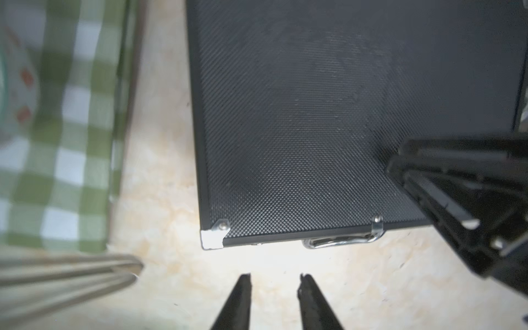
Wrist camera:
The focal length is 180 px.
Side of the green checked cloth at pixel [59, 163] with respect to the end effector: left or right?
left
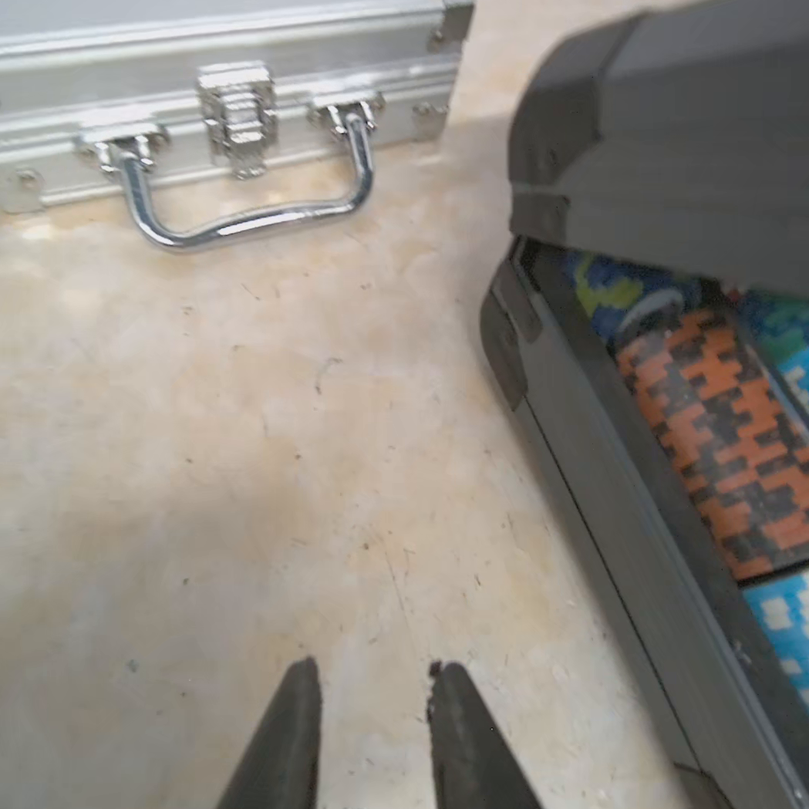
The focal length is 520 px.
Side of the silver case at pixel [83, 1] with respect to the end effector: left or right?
left
